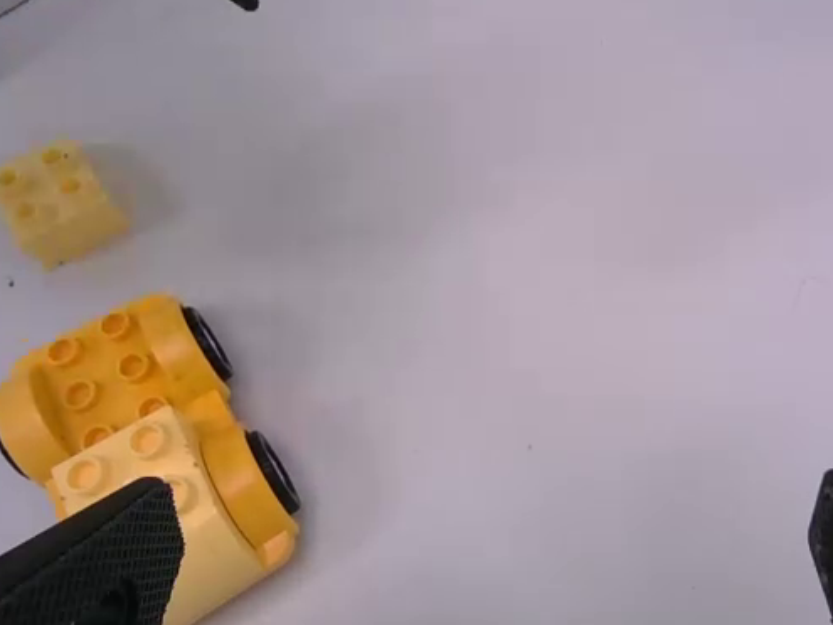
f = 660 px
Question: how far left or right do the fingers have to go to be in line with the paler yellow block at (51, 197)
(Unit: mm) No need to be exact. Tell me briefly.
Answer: Roughly 151 mm left.

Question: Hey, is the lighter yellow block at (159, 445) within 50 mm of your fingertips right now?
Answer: no

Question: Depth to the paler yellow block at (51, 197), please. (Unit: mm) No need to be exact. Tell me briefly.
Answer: Approximately 223 mm.

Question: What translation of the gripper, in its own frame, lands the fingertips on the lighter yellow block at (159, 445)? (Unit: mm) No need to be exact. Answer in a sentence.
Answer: It's 85 mm left, 41 mm down and 60 mm forward in the gripper's frame.

